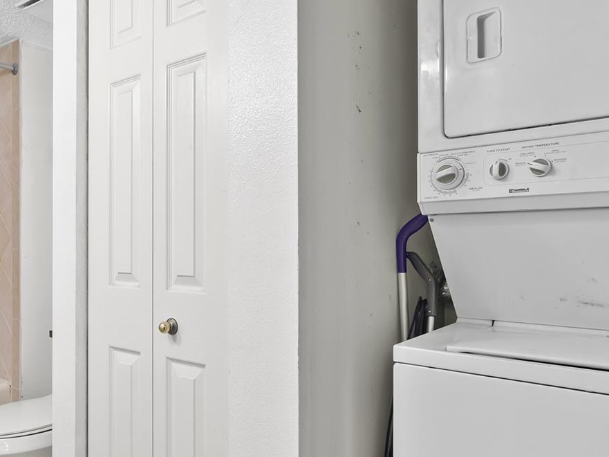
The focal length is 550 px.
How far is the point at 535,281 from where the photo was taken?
1.26 m

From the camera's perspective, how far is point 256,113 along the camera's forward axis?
120cm

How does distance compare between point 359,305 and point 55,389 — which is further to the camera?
point 55,389

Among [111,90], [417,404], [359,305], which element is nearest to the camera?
[417,404]

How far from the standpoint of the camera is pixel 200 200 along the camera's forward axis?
139 cm

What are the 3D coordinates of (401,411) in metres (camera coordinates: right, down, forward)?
(0.19, 0.36, 1.12)

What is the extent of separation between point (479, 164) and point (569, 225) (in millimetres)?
208

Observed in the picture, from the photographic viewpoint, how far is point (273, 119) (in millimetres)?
1169

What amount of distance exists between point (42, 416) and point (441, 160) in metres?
1.74

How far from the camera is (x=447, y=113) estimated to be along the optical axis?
126cm

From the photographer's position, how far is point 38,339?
2578mm

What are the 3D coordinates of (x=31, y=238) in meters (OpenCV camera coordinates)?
(-1.37, 0.05, 2.55)

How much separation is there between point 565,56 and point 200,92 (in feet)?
2.62

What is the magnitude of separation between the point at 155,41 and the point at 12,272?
166 cm

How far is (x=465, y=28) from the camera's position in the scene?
1248mm

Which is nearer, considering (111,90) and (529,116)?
(529,116)

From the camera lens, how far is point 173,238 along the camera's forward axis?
4.71ft

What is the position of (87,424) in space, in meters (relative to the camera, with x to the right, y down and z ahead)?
(-0.66, 0.60, 1.57)

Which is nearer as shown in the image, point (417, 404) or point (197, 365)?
point (417, 404)

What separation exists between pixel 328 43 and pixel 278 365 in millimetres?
697

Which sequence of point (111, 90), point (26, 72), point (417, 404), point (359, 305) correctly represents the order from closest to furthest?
point (417, 404) < point (359, 305) < point (111, 90) < point (26, 72)

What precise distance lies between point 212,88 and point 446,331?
804 mm

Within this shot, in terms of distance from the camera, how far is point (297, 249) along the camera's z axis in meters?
1.12
